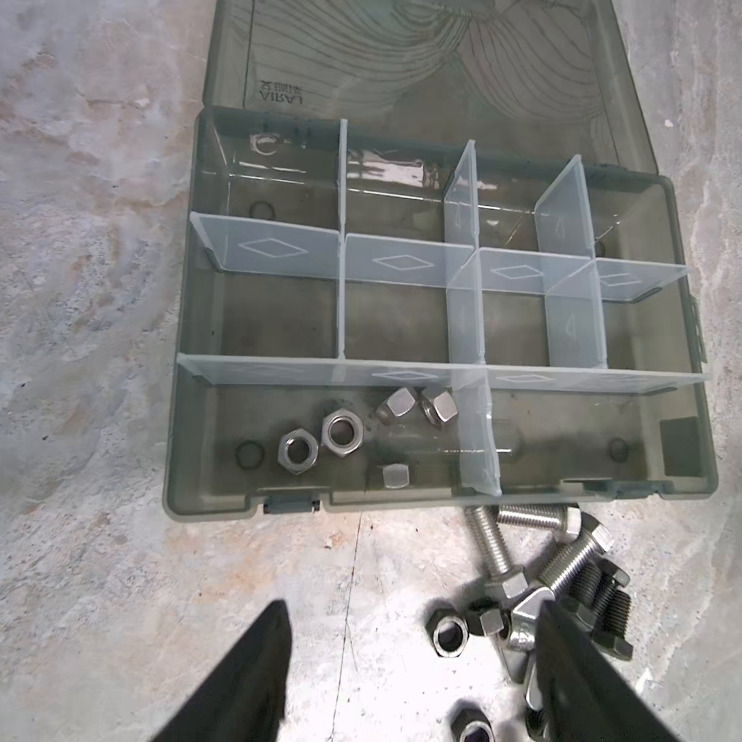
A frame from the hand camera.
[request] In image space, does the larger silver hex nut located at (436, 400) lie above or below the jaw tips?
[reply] Above.
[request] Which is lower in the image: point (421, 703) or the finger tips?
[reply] Point (421, 703).
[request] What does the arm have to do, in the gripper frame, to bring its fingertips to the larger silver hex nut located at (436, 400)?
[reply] 0.6 in right, 1.1 in down, 5.7 in forward.
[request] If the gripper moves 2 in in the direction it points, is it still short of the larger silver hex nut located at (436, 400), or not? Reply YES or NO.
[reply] YES.
